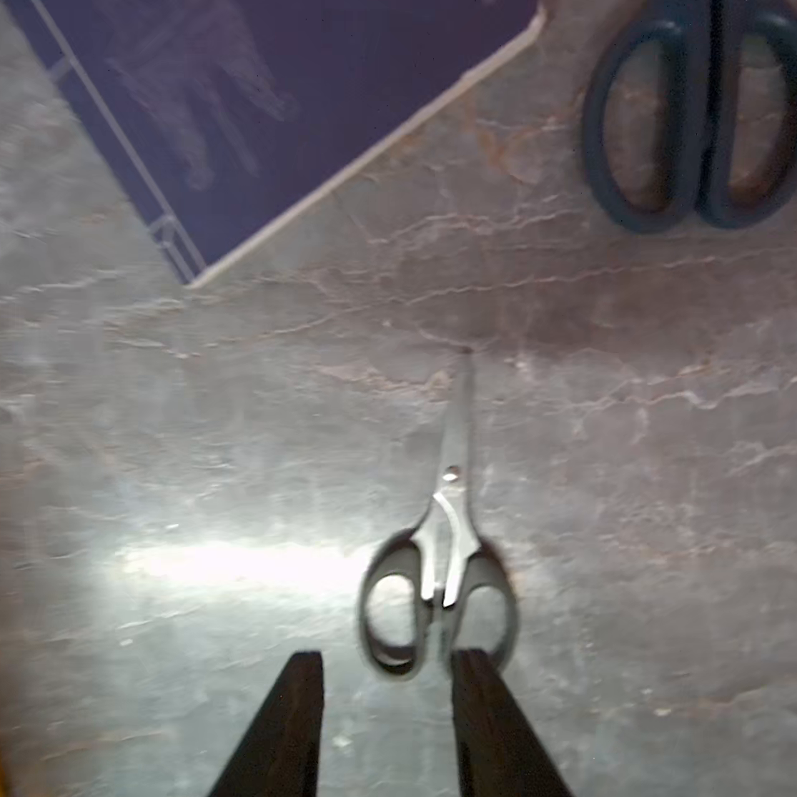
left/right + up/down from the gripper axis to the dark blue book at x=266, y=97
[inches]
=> left by 1.4 in, up by 4.0 in
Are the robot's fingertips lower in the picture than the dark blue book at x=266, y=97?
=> yes
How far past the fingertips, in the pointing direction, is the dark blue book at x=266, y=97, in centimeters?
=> 10.3 cm
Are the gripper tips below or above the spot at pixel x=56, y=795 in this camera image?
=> above
